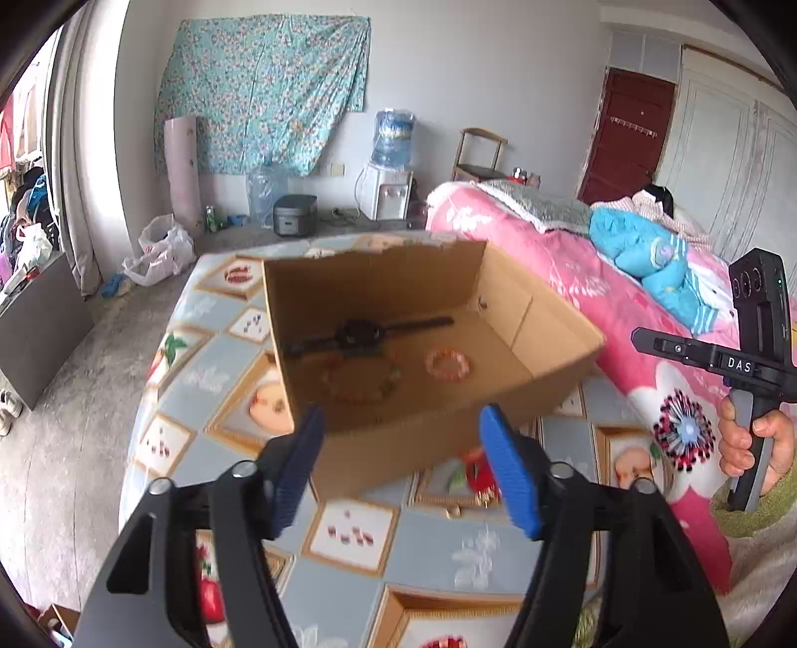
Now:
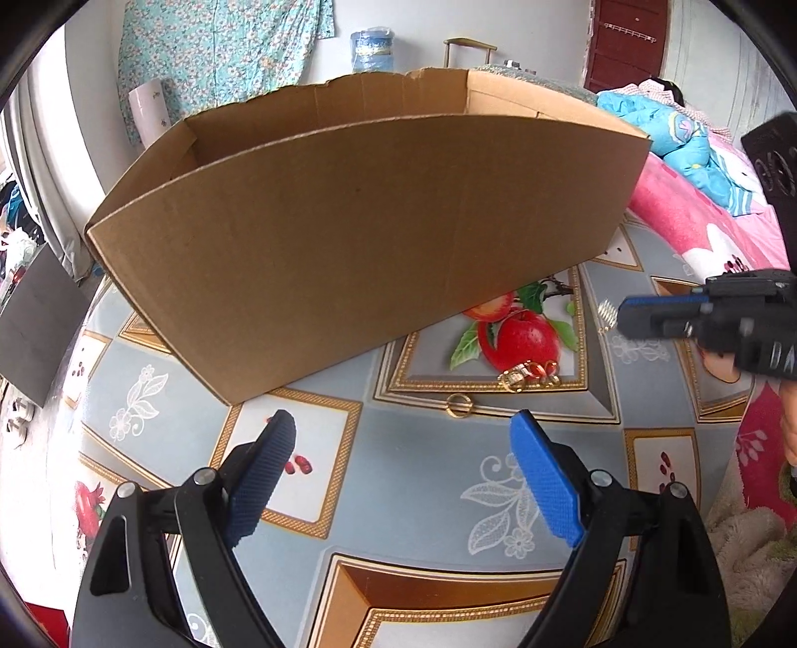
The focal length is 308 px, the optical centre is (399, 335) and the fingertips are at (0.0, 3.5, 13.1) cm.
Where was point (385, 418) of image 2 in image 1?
[413, 517]
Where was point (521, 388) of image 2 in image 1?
[487, 504]
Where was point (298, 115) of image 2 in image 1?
[356, 275]
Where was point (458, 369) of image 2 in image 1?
[454, 491]
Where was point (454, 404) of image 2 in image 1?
[450, 510]
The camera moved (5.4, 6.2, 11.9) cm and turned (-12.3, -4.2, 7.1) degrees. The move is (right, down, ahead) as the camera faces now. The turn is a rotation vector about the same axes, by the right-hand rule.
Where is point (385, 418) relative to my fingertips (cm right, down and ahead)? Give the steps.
Match in image 1: (413, 517)
Lens distortion: too large to triangulate
Depth by eye ≈ 14.5 cm
Right of the camera ≈ -0.7 cm
Down from the camera ≈ 4.1 cm
Offset = (right, down, depth) − fingertips = (-0.7, 4.1, 14.5) − (0.0, 3.5, 13.1) = (-0.7, 0.6, 1.4) cm
Would the fingertips close on that exact spot? maybe
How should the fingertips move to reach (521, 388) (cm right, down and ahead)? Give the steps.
Match in image 1: (487, 504)
Lens distortion: too large to triangulate
Depth by eye ≈ 15.2 cm
Right of the camera ≈ 6.5 cm
Down from the camera ≈ 2.8 cm
Offset = (right, down, depth) − fingertips = (6.5, 2.8, 15.2) − (0.0, 3.5, 13.1) = (6.5, -0.7, 2.1) cm
Would the fingertips close on that exact spot? no
